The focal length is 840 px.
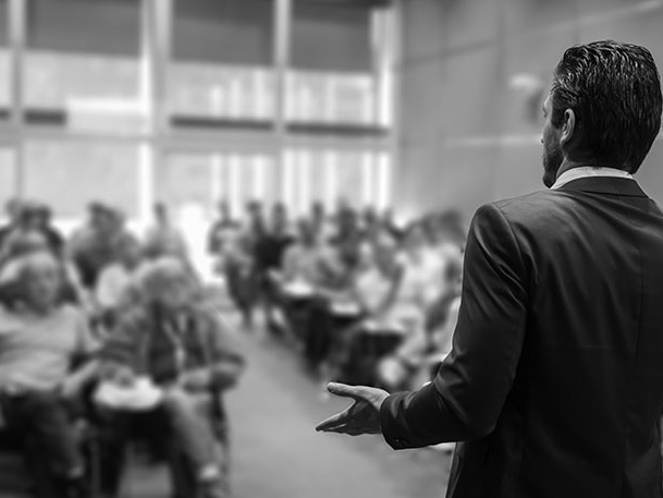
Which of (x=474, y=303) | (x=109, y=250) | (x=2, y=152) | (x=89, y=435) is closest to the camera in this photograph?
(x=474, y=303)

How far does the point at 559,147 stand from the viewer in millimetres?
1212

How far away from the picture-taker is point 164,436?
4.26 metres

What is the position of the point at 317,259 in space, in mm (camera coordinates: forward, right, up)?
(7568, -128, -98)

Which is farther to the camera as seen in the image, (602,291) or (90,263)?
(90,263)

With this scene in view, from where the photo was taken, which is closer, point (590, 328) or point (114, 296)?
point (590, 328)

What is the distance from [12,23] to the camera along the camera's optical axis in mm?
11445

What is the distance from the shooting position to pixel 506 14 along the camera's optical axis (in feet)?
33.1

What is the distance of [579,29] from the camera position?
8.22 metres

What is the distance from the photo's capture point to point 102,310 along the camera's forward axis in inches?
226

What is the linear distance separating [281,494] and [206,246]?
7.27m

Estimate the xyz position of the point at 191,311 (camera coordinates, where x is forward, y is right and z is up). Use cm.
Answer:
(449, -75, -33)

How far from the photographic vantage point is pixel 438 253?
280 inches

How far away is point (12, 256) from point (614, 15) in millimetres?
5596

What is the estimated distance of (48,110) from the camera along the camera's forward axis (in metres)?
11.6

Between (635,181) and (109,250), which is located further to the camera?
(109,250)

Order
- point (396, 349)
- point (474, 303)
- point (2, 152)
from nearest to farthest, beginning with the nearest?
point (474, 303)
point (396, 349)
point (2, 152)

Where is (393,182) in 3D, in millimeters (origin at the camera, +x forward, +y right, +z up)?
(13259, 981, 1050)

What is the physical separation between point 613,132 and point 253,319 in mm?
8389

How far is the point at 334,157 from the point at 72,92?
3.96 m

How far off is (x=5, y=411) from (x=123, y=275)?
239 centimetres

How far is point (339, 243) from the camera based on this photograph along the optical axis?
26.3 ft

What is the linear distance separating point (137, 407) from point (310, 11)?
9958mm
